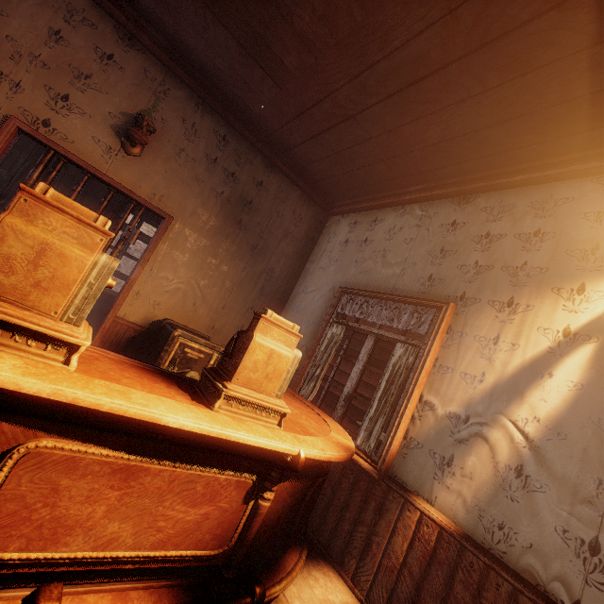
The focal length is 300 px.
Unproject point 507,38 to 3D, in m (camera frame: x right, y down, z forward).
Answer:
(1.39, -1.79, 2.04)

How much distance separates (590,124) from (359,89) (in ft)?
6.19

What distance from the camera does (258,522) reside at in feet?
5.36

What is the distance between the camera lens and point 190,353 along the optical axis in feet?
11.1

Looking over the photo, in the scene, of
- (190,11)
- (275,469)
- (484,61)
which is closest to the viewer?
(275,469)

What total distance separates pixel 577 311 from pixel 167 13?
4621 mm

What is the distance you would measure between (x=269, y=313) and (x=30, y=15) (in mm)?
3911

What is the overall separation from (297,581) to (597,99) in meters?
4.02

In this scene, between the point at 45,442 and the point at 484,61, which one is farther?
the point at 484,61

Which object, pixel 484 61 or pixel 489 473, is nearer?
pixel 489 473

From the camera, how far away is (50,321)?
118 cm

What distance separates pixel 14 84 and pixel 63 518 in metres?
3.91

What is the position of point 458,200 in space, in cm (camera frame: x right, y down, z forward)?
(173, -112, 334)

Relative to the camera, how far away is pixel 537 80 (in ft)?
7.18

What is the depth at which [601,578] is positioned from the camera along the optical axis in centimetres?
154

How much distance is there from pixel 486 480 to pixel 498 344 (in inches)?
38.7

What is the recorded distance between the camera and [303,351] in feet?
13.4

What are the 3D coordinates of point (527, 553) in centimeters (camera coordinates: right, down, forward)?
(132, 147, 177)

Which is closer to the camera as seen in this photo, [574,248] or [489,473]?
[489,473]

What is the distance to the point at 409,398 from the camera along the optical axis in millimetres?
2621

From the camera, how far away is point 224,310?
4.40 metres

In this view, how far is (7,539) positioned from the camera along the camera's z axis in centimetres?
106

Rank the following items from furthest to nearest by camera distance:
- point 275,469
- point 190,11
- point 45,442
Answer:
point 190,11
point 275,469
point 45,442
